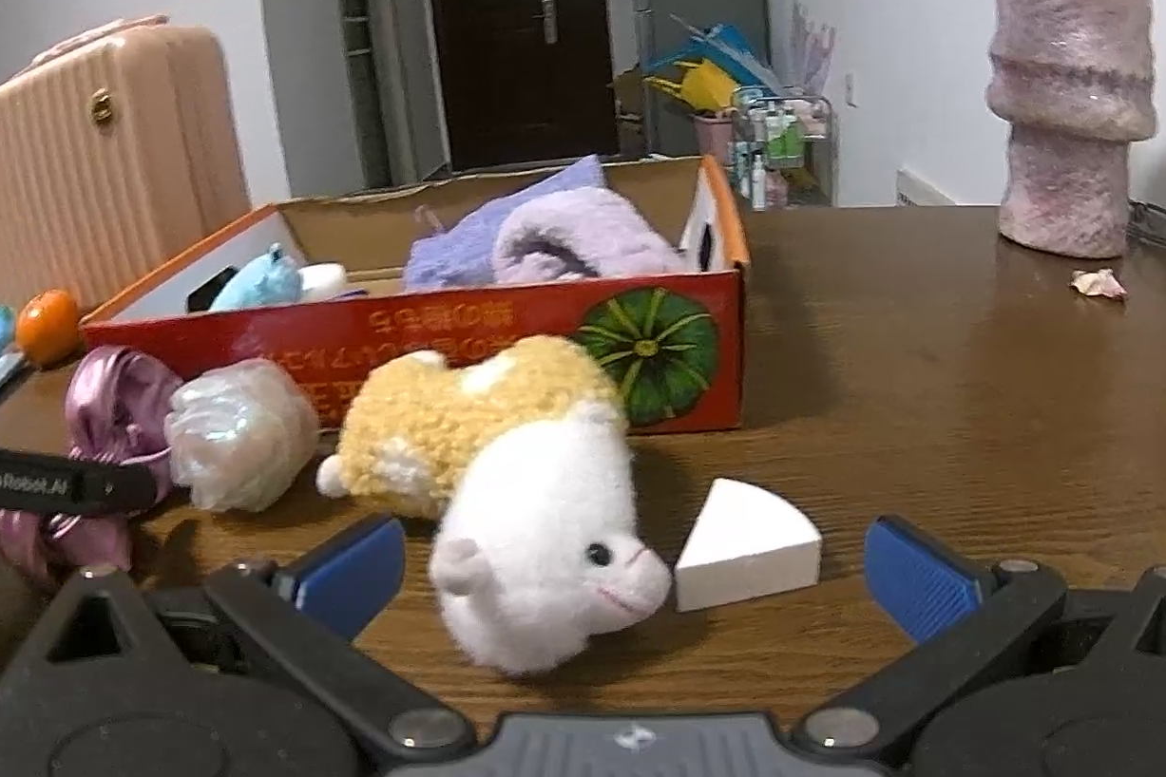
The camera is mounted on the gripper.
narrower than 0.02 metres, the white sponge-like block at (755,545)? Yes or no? no
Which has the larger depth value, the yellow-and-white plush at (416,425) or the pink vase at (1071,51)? The pink vase.
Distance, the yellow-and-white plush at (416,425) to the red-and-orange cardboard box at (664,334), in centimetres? roughly 9.8 centimetres
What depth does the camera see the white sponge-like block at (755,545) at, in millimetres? Its depth is about 197 millimetres.
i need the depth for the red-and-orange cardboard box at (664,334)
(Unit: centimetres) It's roughly 26.6 centimetres from the lens.
